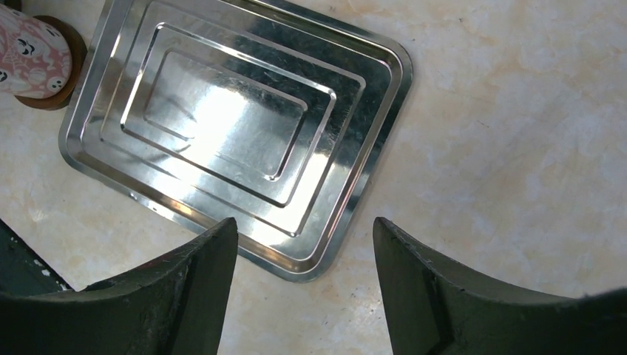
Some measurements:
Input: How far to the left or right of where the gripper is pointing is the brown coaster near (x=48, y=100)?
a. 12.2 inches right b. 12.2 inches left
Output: b.
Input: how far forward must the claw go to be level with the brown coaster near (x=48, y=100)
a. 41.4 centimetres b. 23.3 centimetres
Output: b.
